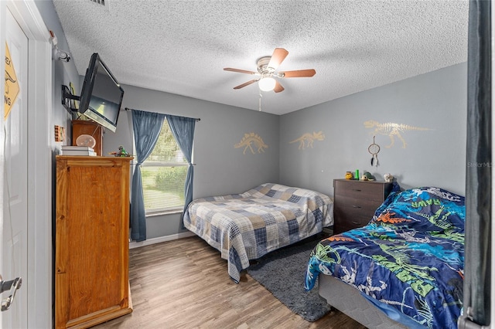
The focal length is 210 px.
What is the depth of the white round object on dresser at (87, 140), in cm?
190.6
